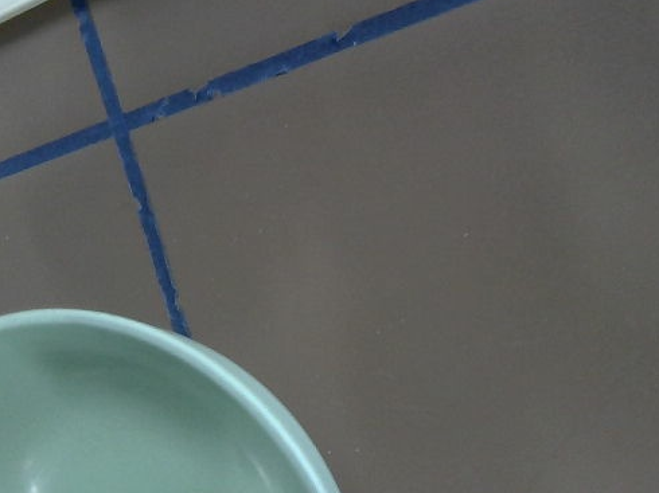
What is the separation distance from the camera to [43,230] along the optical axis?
0.363m

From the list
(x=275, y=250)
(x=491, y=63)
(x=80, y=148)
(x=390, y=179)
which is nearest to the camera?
(x=491, y=63)

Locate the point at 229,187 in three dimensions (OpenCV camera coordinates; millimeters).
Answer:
(-53, -31, 326)

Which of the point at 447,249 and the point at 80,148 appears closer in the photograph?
the point at 447,249

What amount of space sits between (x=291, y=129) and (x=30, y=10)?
170 millimetres

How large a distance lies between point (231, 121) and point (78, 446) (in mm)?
185

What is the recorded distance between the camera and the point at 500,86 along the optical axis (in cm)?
28.2

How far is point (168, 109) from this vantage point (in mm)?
328

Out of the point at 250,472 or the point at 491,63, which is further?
the point at 491,63

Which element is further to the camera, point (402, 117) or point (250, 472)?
point (402, 117)

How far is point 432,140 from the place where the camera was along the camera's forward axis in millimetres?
293

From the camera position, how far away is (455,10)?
0.925ft

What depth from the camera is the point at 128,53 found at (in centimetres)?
33.0

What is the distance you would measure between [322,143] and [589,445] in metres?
0.191

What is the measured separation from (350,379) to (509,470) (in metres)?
0.088

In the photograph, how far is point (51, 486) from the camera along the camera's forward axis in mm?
189

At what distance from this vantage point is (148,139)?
13.17 inches

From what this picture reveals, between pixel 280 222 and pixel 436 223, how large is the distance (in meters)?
0.079

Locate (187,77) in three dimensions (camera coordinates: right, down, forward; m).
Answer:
(-0.074, -0.089, 0.323)

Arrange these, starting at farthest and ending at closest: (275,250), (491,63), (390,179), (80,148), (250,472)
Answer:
(80,148) > (275,250) > (390,179) > (491,63) > (250,472)

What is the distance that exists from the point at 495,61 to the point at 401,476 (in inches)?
8.23

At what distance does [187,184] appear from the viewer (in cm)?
33.2

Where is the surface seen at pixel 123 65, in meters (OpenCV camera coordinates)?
(-0.112, -0.099, 0.332)
